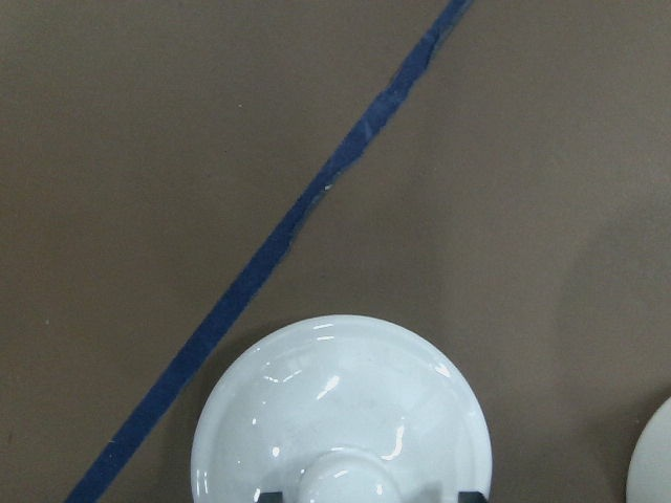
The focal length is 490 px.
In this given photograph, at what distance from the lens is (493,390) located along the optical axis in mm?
185

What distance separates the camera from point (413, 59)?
187 mm

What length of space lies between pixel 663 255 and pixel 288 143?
15.2cm

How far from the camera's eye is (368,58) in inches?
7.34

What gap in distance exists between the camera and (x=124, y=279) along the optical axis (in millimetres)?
180

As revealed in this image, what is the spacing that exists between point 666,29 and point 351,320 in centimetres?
17.0

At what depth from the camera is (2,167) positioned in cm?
18.2

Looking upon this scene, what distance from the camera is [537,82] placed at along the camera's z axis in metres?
0.19

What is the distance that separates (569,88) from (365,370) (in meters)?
0.14

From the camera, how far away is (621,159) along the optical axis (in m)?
0.19

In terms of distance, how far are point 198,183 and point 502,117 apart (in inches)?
4.69

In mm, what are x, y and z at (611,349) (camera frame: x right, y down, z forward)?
(107, 37, 187)

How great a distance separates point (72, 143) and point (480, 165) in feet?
0.51

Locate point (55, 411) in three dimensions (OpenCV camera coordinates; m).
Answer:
(-0.102, 0.058, 0.177)

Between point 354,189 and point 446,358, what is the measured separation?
0.234ft

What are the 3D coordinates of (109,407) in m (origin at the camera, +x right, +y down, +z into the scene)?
(-0.083, 0.056, 0.179)

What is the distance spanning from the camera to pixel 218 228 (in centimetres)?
18.2

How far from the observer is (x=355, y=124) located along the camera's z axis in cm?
18.5
